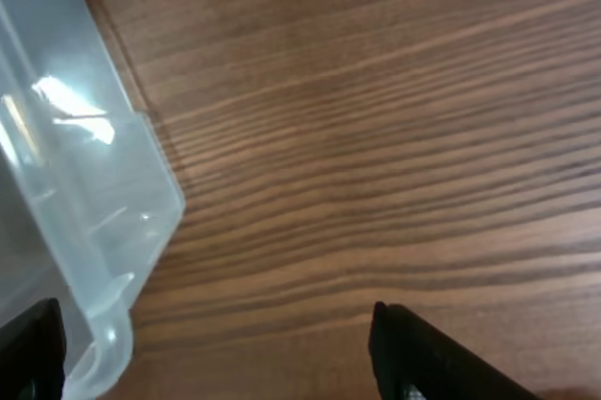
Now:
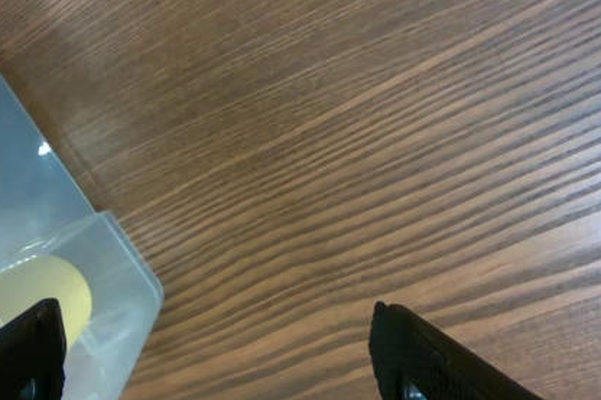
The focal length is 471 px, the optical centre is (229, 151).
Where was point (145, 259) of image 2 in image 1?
[173, 169]
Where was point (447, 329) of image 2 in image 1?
[462, 290]
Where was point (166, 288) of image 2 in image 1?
[189, 202]
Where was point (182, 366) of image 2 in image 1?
[188, 283]
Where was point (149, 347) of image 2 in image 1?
[161, 259]
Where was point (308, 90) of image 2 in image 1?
[381, 24]
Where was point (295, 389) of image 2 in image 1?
[297, 323]
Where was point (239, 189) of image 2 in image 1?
[286, 114]
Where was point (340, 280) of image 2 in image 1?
[367, 224]
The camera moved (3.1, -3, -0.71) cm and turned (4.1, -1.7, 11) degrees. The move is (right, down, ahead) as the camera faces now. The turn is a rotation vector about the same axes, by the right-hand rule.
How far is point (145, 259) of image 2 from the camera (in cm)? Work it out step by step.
Same point in image 1: (173, 169)
Lens distortion: small
Without the rotation = (173, 169) rotated by (-4.1, 1.7, -11) degrees = (194, 212)
Disparity in x = 194 - 145 = 49 px
Pixels from centre = 194 - 229 = -35 px
Depth = (focal length * move right - pixels from centre * move ahead) / disparity = (471 * 3.1 - (-35) * (-0.71)) / 49 = (1460.1 - 24.85) / 49 = 1435.25 / 49 = 29.3 cm
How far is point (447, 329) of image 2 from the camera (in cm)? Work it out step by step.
Same point in image 1: (462, 290)
Lens distortion: small
Without the rotation = (462, 290) rotated by (-4.1, 1.7, -11) degrees = (511, 279)
Disparity in x = 511 - 447 = 64 px
Pixels from centre = 511 - 229 = 282 px
Depth = (focal length * move right - pixels from centre * move ahead) / disparity = (471 * 3.1 - 282 * (-0.71)) / 64 = (1460.1 - (-200.22)) / 64 = 1660.32 / 64 = 25.9 cm
